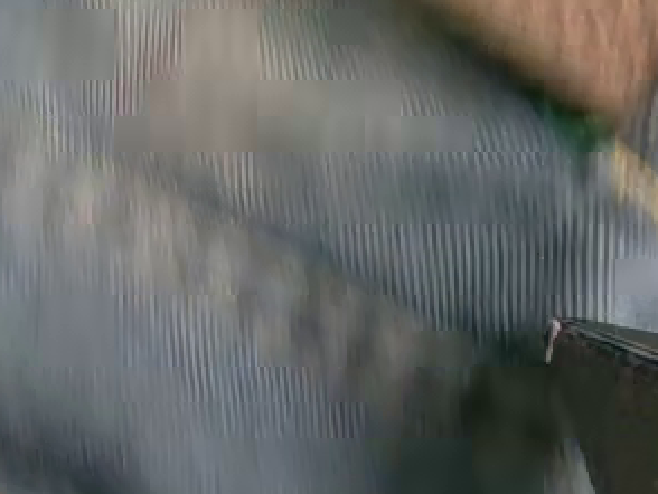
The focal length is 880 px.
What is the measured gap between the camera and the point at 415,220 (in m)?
0.11

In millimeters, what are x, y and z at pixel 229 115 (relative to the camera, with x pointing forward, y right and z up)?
(104, -12, 16)

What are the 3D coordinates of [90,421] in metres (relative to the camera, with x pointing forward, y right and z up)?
(0.097, -0.028, -0.020)

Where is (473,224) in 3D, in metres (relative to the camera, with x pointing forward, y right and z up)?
(0.106, 0.016, 0.002)

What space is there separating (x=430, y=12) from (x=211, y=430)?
56 mm

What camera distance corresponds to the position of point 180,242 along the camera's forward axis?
101mm

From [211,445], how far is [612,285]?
0.164 ft

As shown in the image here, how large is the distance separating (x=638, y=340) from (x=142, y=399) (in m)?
0.05

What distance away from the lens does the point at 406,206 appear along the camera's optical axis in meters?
0.11

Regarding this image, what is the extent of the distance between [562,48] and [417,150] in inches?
0.77

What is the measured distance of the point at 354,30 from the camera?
108 mm

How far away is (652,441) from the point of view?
85 mm

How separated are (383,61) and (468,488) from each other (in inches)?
2.04

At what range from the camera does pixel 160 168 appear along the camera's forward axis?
10.2 cm

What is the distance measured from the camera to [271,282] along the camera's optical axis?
10.3 cm

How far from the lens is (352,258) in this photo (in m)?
0.10

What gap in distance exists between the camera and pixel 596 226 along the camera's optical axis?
0.10m
